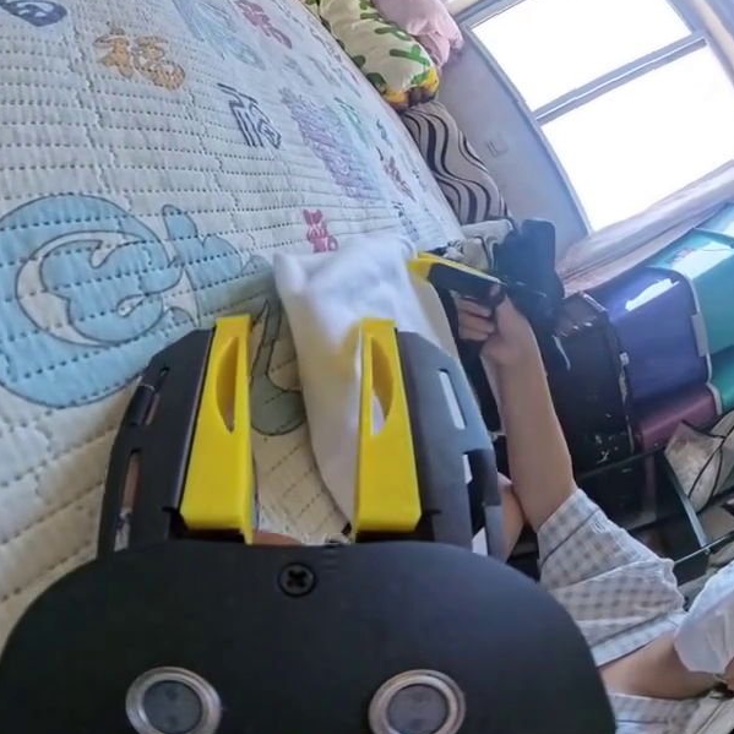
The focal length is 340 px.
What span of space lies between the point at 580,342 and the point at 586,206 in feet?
3.511

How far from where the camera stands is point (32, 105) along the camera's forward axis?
83 millimetres

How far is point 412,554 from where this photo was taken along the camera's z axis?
0.057 meters

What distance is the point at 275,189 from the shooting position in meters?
0.252

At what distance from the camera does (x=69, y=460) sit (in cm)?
9.1

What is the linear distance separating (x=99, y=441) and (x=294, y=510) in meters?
0.112

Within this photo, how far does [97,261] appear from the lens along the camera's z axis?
0.384ft

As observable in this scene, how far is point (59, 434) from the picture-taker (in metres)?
0.090

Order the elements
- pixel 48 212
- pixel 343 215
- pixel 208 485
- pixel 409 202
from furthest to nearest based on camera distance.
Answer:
pixel 409 202, pixel 343 215, pixel 48 212, pixel 208 485

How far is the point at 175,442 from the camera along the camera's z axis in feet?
0.235

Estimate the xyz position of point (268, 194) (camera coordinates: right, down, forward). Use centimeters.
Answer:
(-7.7, -13.9, 24.5)

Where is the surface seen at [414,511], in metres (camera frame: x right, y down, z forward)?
(0.011, 0.030, 0.070)

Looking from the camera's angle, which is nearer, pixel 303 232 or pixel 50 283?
pixel 50 283

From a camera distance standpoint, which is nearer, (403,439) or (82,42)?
(403,439)

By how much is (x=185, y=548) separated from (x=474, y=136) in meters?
2.156

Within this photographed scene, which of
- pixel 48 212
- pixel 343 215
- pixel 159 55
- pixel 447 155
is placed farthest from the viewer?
pixel 447 155

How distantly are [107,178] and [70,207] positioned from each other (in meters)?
0.031

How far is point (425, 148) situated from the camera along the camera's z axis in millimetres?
1417

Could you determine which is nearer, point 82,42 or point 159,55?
point 82,42

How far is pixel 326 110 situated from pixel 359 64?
106.6cm

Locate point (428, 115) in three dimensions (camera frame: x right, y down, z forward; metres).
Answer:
(0.351, -1.200, 1.386)

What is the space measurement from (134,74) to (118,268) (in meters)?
0.164

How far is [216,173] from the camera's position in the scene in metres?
0.197
